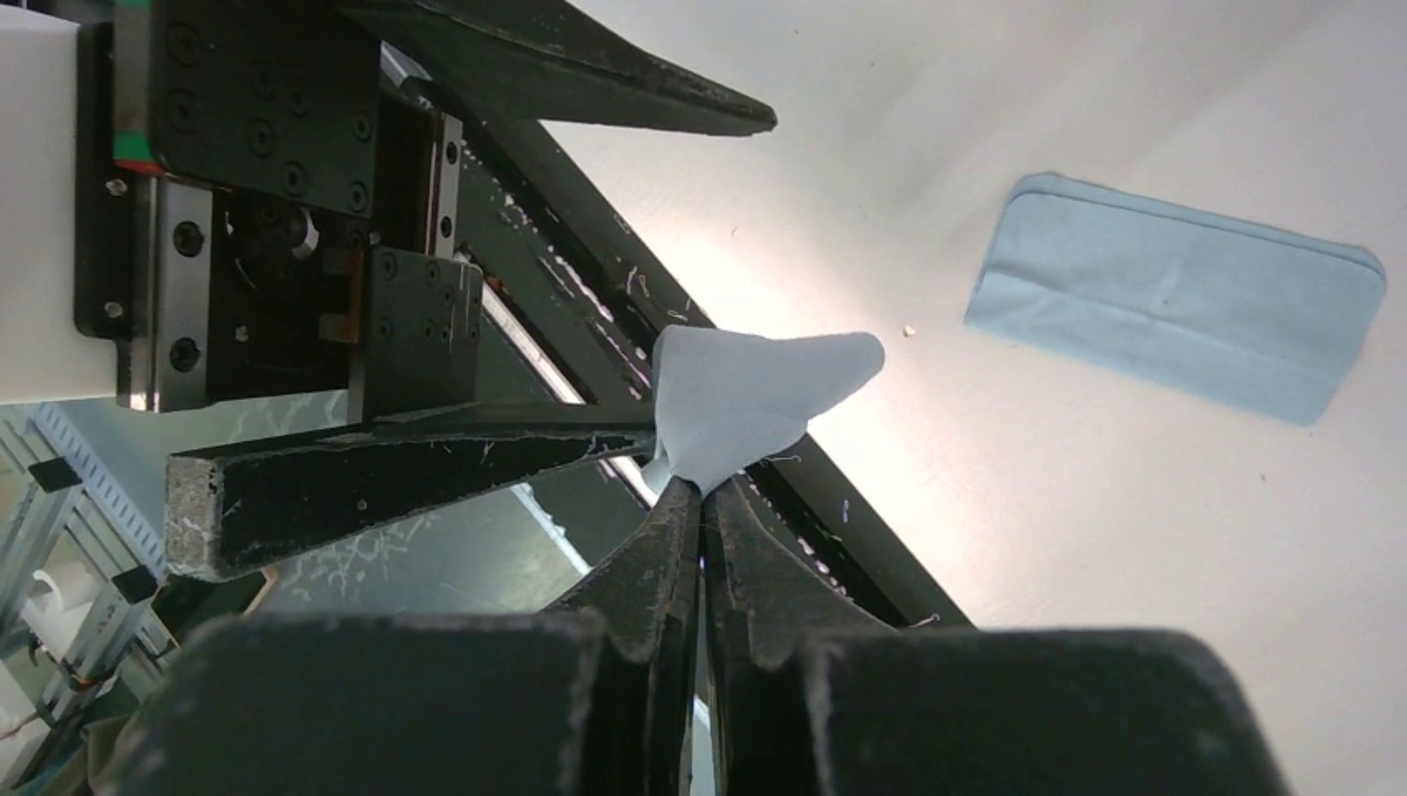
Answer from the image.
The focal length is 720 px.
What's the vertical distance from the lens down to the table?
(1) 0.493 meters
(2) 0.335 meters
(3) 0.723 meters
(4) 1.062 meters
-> 2
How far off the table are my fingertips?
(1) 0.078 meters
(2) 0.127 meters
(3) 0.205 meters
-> 3
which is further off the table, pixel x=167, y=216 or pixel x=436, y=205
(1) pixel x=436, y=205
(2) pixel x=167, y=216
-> 2
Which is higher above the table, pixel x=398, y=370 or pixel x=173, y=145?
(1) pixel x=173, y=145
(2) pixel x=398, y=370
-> 1
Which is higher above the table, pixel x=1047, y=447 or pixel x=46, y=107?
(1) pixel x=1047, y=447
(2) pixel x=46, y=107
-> 2
